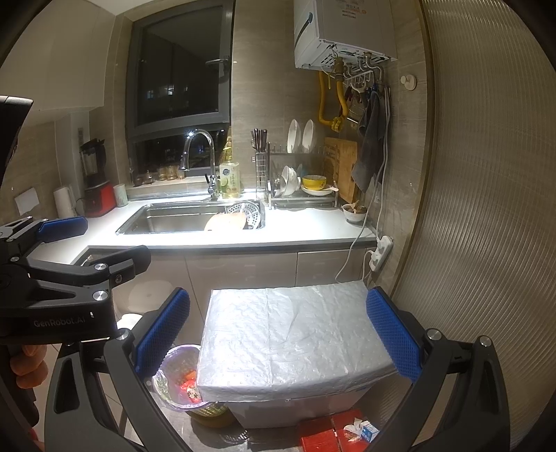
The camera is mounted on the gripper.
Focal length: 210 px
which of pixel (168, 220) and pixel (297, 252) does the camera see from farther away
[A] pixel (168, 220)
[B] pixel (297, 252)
A

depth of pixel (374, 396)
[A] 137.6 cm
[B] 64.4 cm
B

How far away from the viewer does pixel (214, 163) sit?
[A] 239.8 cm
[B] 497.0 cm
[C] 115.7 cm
C

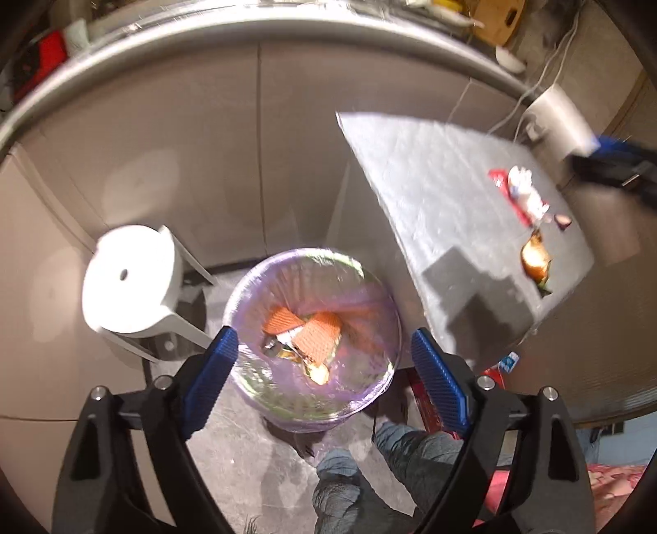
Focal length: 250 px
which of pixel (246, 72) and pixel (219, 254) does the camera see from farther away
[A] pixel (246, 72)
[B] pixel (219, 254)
B

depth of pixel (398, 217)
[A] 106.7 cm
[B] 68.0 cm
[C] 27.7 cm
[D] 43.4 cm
C

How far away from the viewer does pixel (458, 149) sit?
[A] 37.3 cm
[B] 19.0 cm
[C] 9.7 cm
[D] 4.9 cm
A

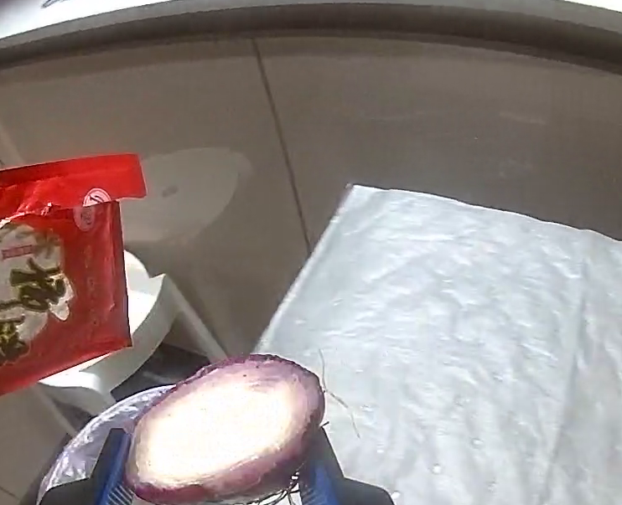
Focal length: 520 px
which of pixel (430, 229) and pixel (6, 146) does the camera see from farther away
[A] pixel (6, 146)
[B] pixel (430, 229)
A

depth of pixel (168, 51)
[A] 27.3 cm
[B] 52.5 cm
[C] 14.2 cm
B

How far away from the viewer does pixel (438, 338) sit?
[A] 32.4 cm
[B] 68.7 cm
A

